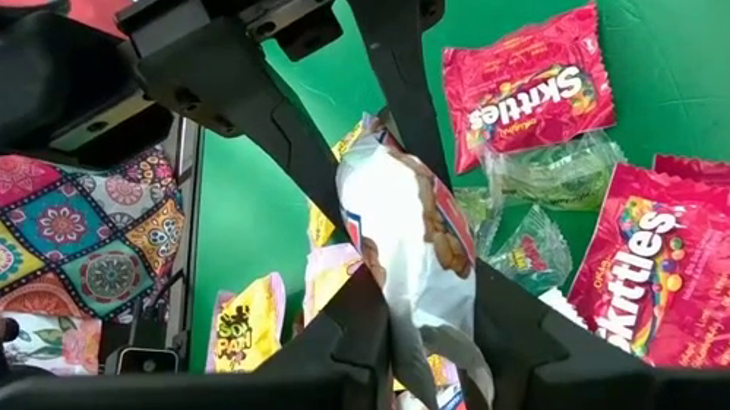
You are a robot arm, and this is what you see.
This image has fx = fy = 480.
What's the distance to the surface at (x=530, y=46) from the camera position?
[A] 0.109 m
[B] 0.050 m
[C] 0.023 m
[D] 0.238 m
D
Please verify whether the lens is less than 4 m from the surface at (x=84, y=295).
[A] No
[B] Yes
B
